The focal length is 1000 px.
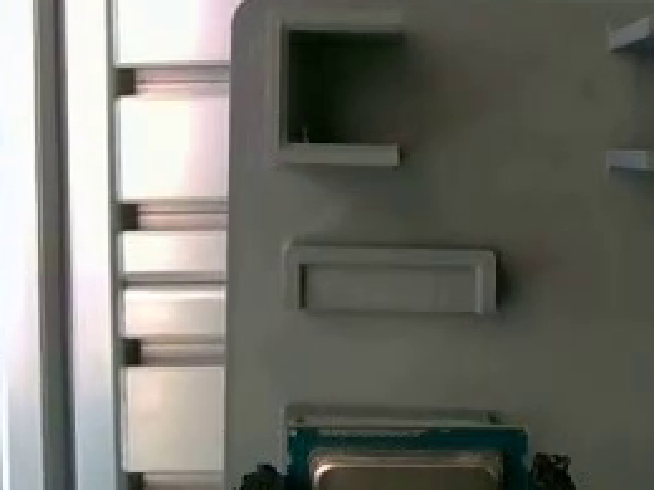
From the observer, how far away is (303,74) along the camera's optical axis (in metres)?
0.263

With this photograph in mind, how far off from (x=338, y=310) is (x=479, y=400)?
1.89 inches

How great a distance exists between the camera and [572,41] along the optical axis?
10.99 inches

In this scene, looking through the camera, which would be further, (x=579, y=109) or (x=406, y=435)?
(x=579, y=109)

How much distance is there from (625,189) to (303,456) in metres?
0.161

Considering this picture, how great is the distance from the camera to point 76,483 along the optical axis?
1.010 feet

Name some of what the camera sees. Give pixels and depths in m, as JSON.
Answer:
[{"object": "grey plastic holder", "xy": [599, 262], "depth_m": 0.286}]

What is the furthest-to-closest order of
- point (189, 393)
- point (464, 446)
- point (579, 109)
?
point (189, 393), point (579, 109), point (464, 446)

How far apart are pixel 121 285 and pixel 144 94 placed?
0.057 meters

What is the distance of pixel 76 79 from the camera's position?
292 mm

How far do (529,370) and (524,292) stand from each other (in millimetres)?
22

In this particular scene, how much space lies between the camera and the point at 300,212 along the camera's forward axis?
0.287 metres

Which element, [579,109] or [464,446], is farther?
[579,109]

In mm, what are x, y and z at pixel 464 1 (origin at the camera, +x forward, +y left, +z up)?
(280, -39, 70)

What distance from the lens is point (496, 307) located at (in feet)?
0.946

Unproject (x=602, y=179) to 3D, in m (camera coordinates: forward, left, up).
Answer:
(0.283, -0.079, 0.019)

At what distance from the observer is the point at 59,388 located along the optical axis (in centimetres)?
30.7

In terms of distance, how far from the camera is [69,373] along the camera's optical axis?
30.5cm
